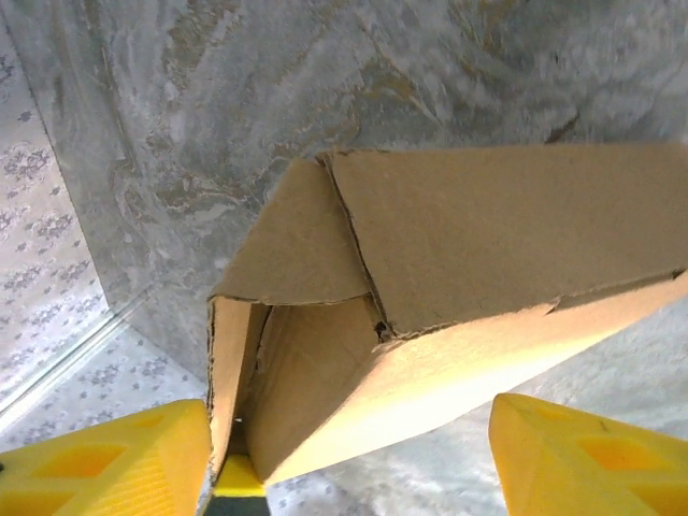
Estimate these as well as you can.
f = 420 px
Operator: What's the distance to the spot at pixel (x=607, y=296) from the camera position? I need it in cm. Use a full sentence.
Robot: Relative to the camera, the spot at pixel (x=607, y=296) sits at a depth of 11.7 centimetres.
Operator: Is the spot at pixel (x=46, y=375) less than 170 centimetres away from where the picture was taken? Yes or no?
Robot: yes
Operator: Quick check: how far is the spot at pixel (x=610, y=377) from the spot at pixel (x=46, y=375)? I need it in cm. Use a full sentence.
Robot: The Euclidean distance from the spot at pixel (x=610, y=377) to the spot at pixel (x=46, y=375) measures 85.5 centimetres.
Operator: What is the true 3D distance from the spot at pixel (x=455, y=187) to the spot at pixel (x=607, y=296)? I need it in cm. Use a full sentence.
Robot: The distance from the spot at pixel (x=455, y=187) to the spot at pixel (x=607, y=296) is 5.3 centimetres.
Operator: Please tell me whether the spot at pixel (x=455, y=187) or the spot at pixel (x=361, y=116) is farther from the camera. Use a full sentence.
Robot: Comparing the spot at pixel (x=361, y=116) and the spot at pixel (x=455, y=187), the more distant object is the spot at pixel (x=361, y=116).
Operator: The spot at pixel (x=433, y=292) is how far from the camera? I need it in cm. Use a full sentence.
Robot: In camera coordinates, the spot at pixel (x=433, y=292) has a depth of 9.2 centimetres.
